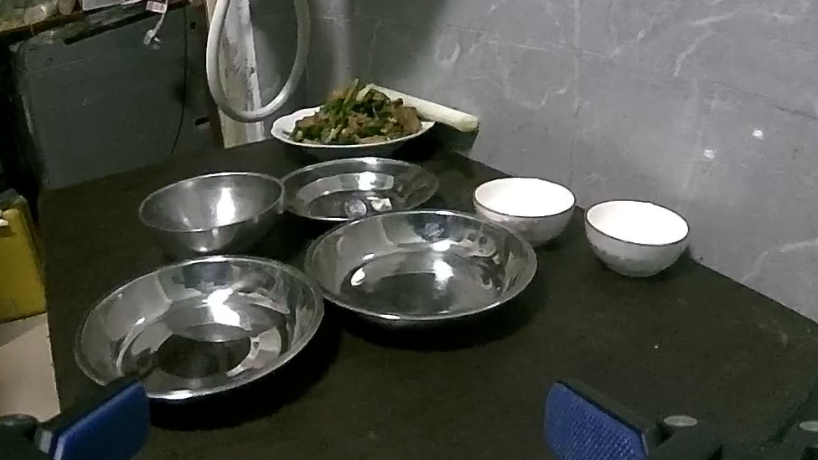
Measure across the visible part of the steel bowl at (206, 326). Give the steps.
Physical span ≈ 16.3 cm
Opposite edges: (75, 356), (323, 300)
Apparent span = √((323 - 75)² + (356 - 300)²) = 254 px
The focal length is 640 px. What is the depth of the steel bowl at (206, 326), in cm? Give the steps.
Depth = focal length · physical span / apparent span = 640 · 16.3 / 254 = 41.1 cm
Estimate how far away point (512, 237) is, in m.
0.46
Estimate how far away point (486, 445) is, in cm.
30.4
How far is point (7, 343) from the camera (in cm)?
167.3
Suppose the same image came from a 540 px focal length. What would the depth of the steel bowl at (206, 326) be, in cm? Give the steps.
Depth = focal length · physical span / apparent span = 540 · 16.3 / 254 = 34.7 cm
